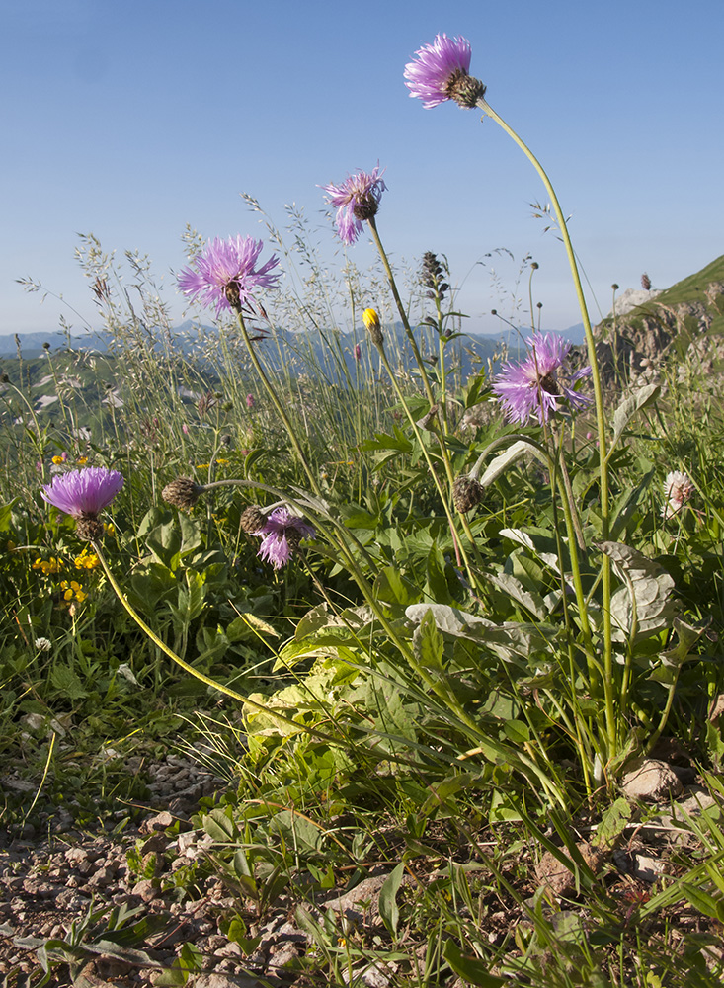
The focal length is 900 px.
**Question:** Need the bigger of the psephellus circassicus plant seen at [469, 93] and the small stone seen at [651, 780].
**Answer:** The psephellus circassicus plant

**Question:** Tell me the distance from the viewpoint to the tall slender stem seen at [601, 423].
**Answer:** 51 cm

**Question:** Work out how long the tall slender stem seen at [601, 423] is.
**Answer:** 40 cm

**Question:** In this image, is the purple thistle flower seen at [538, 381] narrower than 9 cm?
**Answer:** Yep

